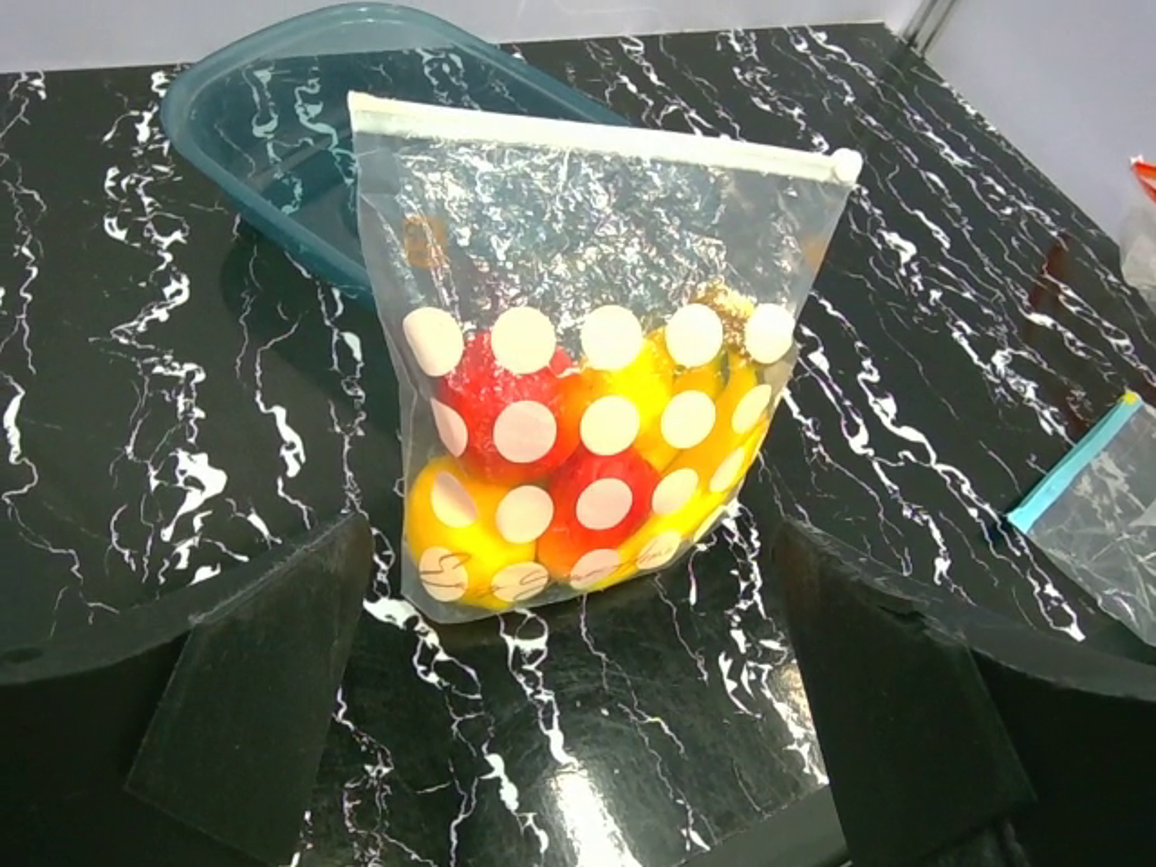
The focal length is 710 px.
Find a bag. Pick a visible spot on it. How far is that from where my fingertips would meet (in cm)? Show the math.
Where the fingertips would meet: pixel (571, 531), depth ~ 14.9 cm
Bag: pixel (591, 288), depth ~ 32.1 cm
Forward = object depth - fingertip depth = 32.1 - 14.9 = 17.2 cm
Right of the fingertips ~ 0.7 cm
Down from the fingertips ~ -8.9 cm
Total distance = sqrt(forward**2 + right**2 + down**2) = sqrt(17.2**2 + 0.7**2 + (-8.9)**2) = 19.4 cm
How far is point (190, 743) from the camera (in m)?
0.082
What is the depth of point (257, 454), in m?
0.422
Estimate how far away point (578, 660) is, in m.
0.393
